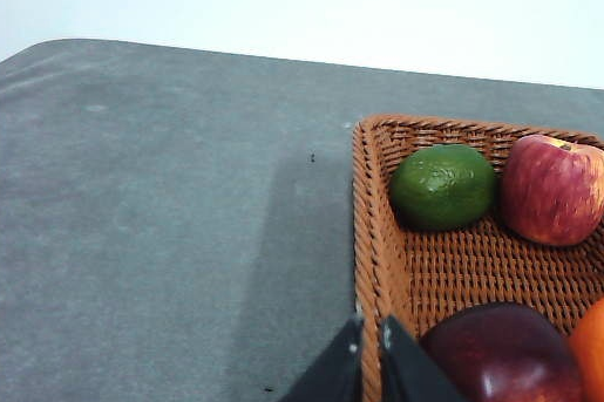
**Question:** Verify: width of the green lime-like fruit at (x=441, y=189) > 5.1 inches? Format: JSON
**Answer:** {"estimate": false}

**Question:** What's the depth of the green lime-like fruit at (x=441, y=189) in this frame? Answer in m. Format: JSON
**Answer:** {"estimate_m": 0.336}

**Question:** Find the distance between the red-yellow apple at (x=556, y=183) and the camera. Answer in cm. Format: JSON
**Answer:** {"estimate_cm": 33.0}

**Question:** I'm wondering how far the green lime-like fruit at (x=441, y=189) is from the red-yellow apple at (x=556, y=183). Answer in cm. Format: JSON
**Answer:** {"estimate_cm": 7.0}

